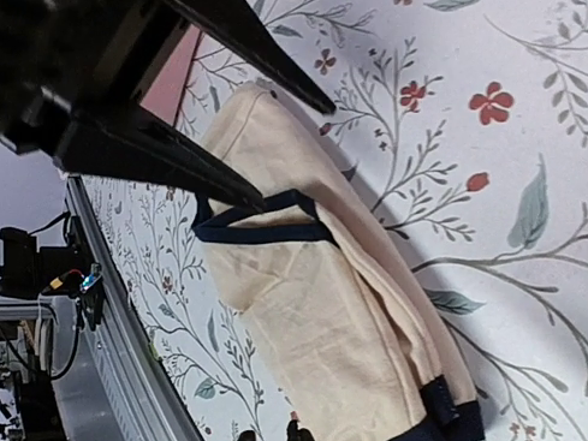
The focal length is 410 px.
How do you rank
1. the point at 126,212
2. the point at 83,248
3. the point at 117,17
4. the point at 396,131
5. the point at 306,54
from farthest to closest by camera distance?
the point at 83,248 > the point at 126,212 > the point at 306,54 > the point at 396,131 > the point at 117,17

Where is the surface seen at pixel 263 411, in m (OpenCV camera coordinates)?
(-0.017, 0.112, 0.222)

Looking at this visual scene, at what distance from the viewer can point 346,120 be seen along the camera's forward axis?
18.7 cm

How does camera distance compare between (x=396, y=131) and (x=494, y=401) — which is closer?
(x=494, y=401)

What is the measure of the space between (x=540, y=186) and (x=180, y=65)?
0.910 feet

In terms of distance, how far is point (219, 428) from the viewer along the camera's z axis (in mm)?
255

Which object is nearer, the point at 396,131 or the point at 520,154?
the point at 520,154

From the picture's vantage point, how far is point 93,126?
12.1cm

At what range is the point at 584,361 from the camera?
0.341 feet

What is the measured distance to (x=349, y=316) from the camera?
15.6 centimetres

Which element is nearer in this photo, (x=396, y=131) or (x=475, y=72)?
(x=475, y=72)

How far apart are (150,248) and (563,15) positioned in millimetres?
340

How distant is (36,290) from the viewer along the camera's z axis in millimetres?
451

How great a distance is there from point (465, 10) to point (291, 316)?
150 mm

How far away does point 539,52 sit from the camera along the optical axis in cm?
11.9

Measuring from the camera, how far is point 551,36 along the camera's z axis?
11.5 cm

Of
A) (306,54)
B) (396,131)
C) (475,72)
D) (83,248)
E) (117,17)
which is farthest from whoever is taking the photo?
(83,248)

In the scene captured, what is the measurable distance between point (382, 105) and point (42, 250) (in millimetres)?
498

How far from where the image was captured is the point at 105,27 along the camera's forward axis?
0.110 metres

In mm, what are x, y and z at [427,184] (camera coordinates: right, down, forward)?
(52, -14, 154)

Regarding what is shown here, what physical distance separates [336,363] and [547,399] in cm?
8.2

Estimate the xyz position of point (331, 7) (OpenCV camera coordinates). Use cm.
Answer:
(2.1, -11.2, 19.5)

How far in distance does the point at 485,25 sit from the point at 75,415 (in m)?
0.825
